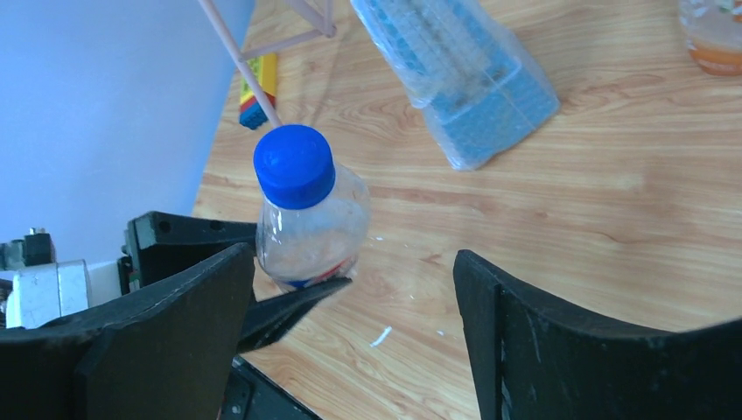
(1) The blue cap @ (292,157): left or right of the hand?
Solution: left
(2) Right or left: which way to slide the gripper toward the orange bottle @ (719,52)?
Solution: right
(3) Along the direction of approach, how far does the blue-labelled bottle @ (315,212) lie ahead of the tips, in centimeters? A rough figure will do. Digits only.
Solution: 2
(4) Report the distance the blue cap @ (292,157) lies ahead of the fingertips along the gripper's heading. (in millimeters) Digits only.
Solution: 23
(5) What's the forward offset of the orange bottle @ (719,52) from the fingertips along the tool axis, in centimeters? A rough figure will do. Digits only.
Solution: 15
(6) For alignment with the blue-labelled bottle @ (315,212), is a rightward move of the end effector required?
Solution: No
